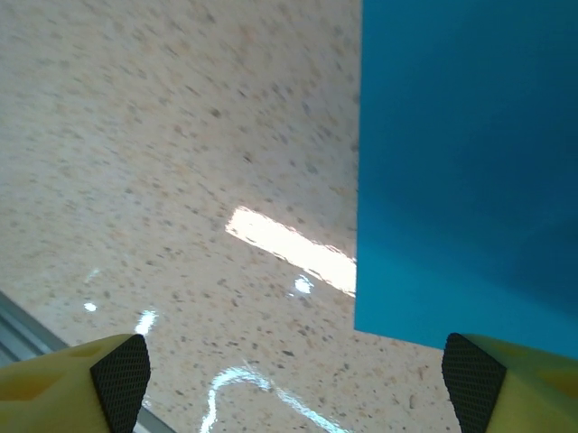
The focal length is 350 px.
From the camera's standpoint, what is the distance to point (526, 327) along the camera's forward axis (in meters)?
0.114

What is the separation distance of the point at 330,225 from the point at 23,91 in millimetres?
207

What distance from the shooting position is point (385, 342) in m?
0.138

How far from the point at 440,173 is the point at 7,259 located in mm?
306

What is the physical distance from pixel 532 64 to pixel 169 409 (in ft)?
0.790

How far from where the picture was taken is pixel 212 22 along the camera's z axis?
0.142 metres

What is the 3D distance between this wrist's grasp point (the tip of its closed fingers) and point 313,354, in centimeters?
6.7

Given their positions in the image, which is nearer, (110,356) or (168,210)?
(110,356)

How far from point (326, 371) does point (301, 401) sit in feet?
0.079

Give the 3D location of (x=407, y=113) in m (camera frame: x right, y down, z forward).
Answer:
(0.039, -0.035, 0.116)

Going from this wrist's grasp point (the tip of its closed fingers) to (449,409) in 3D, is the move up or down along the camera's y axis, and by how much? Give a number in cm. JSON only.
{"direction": "down", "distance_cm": 3.7}

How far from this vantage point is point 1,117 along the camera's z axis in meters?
0.227

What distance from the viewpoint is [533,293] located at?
0.111 metres

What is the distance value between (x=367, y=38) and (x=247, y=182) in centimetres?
7.1

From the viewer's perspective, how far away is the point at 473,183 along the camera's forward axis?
0.367ft

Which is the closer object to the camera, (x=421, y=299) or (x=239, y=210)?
(x=421, y=299)

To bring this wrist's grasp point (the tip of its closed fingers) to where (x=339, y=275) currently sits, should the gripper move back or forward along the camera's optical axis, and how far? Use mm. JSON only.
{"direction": "forward", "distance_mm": 48}

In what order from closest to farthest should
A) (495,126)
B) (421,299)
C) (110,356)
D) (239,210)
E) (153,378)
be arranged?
(110,356) < (495,126) < (421,299) < (239,210) < (153,378)

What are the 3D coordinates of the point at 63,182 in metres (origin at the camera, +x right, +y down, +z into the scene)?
(-0.137, -0.023, 0.211)

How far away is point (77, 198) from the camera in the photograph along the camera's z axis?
0.209 metres

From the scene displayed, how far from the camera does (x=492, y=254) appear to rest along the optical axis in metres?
0.114

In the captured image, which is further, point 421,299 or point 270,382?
point 270,382

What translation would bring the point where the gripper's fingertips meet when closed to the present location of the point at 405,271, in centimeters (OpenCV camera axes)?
(4.0, -1.6, 3.5)

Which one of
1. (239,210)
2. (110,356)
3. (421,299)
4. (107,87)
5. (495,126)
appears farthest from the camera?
(107,87)

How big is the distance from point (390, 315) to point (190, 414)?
0.142 meters

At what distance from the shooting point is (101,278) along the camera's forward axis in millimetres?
215

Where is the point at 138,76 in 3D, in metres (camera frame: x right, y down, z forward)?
(-0.072, -0.068, 0.166)
